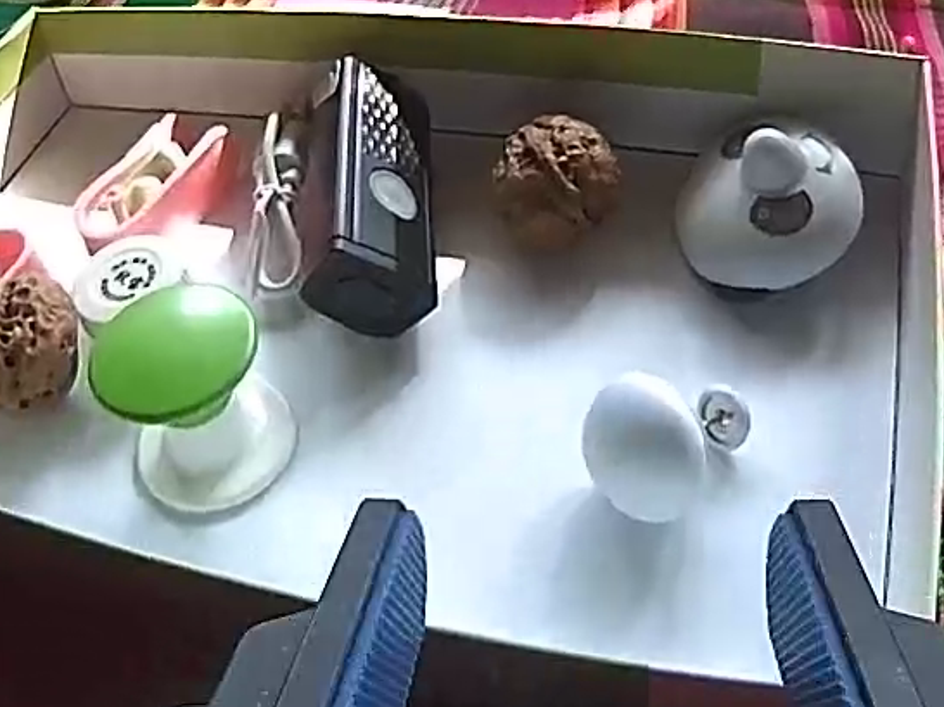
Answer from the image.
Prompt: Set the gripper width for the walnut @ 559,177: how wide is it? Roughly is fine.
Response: About 3 centimeters

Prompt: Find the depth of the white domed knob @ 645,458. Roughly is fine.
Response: About 18 centimeters

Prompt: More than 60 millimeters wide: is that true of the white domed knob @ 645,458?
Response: No

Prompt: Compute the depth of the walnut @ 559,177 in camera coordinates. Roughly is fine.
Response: About 22 centimeters

